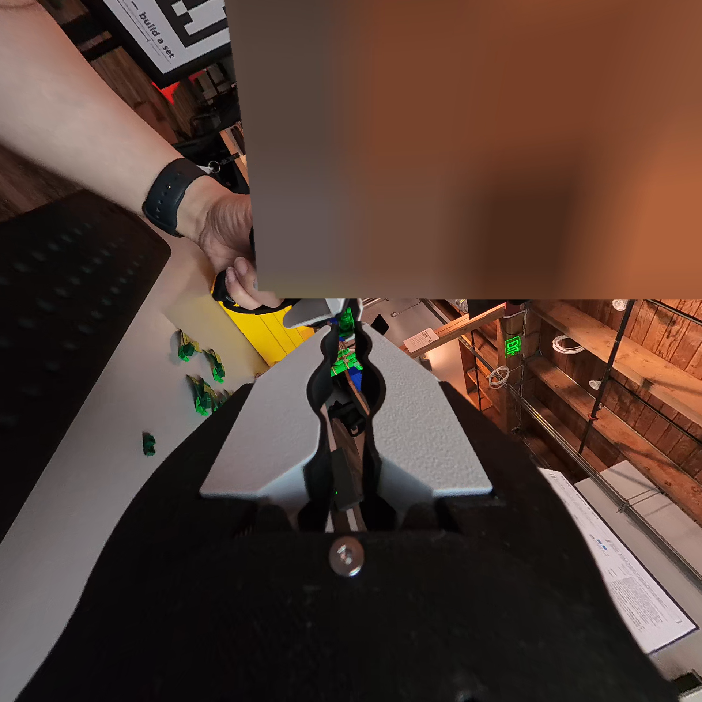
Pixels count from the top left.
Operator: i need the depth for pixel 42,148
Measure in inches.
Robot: That's 8.4 in.
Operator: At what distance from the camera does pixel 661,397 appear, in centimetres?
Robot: That's 270.0 cm.
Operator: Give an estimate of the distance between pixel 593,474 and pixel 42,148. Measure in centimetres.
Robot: Approximately 519.8 cm.
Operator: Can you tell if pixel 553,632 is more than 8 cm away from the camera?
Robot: no
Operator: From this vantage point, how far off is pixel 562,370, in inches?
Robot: About 176.1 in from the camera.
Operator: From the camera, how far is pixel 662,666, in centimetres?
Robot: Looks like 283.6 cm.
